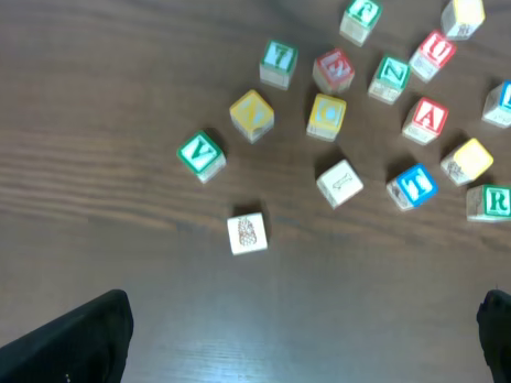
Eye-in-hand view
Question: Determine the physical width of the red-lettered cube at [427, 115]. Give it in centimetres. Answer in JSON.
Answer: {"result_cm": 3.4}

